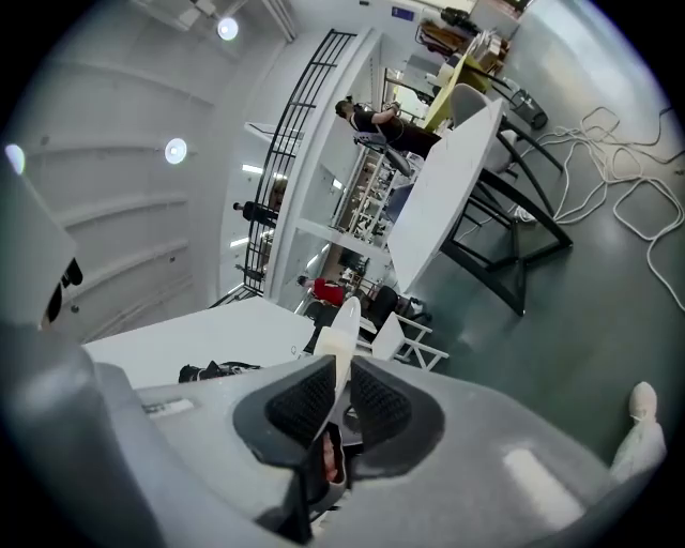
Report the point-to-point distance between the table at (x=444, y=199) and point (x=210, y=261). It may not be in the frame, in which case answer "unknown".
Approx. 5.97 meters.
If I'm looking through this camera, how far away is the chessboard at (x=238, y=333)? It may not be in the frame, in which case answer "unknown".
unknown
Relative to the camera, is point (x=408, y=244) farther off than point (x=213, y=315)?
No.
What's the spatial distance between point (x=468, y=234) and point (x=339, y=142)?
Approx. 4.06 meters.
